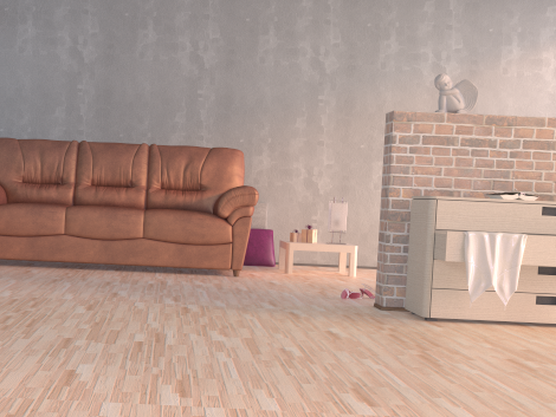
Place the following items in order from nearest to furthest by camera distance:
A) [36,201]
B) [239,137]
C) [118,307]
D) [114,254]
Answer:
[118,307]
[114,254]
[36,201]
[239,137]

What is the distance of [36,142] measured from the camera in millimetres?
8147

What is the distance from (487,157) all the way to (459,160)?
0.15 meters

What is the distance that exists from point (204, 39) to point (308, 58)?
92 centimetres

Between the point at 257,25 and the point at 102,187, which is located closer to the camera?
the point at 102,187

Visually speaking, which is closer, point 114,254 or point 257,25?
point 114,254

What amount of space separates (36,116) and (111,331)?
5.28 meters

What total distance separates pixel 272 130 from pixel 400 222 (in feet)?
12.3

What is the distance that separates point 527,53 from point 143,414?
7542mm

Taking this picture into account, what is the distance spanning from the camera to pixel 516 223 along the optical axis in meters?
5.26

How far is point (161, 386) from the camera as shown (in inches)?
118

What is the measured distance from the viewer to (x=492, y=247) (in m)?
5.01

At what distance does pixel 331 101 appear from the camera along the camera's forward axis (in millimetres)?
9309

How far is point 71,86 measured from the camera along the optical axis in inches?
357

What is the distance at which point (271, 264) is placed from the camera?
8893 millimetres

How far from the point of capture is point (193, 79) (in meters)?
9.18

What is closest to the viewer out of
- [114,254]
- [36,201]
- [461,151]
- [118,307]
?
[118,307]

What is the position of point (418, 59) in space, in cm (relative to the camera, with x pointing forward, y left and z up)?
(938, -120, 129)

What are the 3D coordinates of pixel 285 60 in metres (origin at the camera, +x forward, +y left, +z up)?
(9.26, -0.06, 1.28)

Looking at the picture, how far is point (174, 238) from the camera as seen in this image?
292 inches

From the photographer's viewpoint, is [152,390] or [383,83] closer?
[152,390]

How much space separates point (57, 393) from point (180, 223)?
4.67 metres

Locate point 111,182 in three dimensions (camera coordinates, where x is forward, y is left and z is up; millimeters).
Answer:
(8090, 1290, 205)
